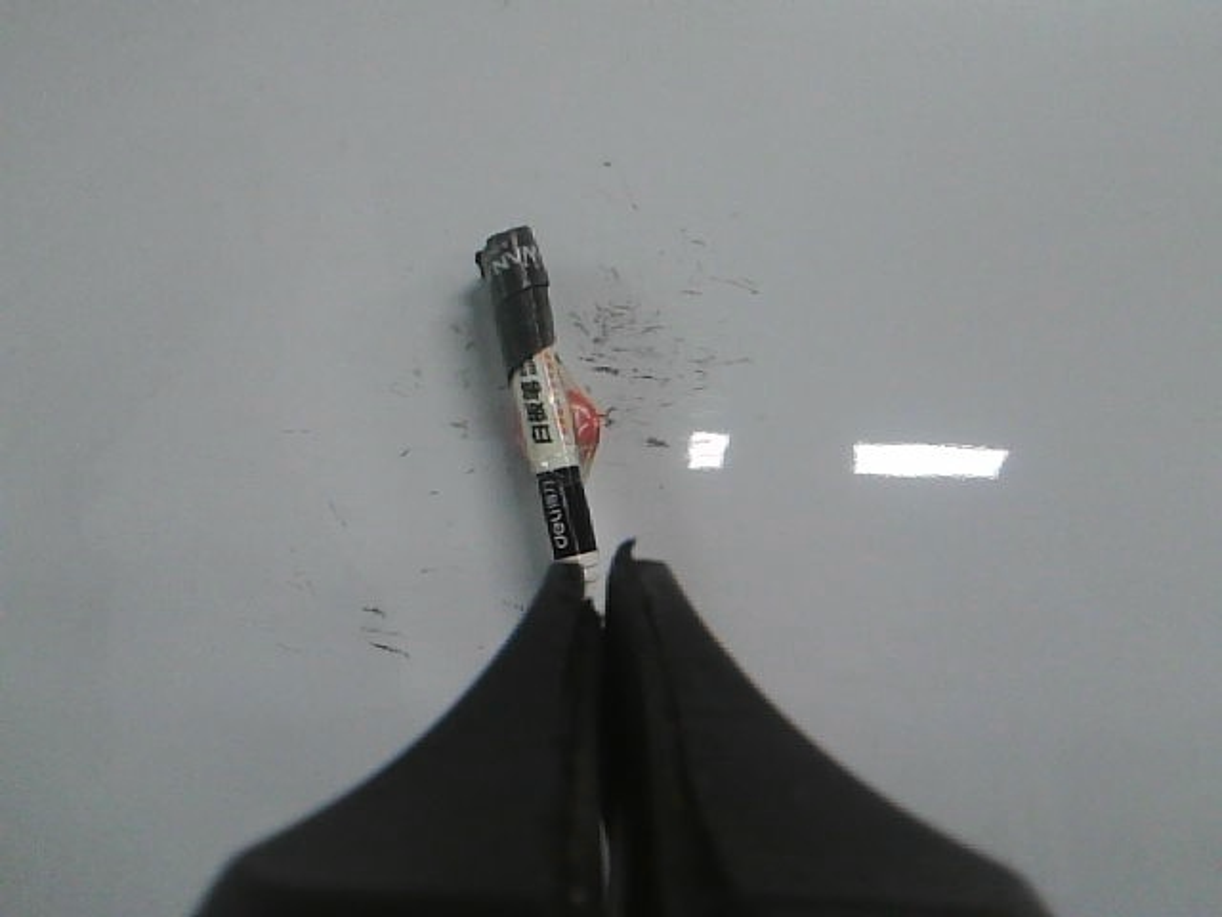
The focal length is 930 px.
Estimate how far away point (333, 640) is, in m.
0.320
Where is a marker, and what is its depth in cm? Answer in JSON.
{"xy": [558, 419], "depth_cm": 30.0}
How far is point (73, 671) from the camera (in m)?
0.321
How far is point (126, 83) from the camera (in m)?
0.336
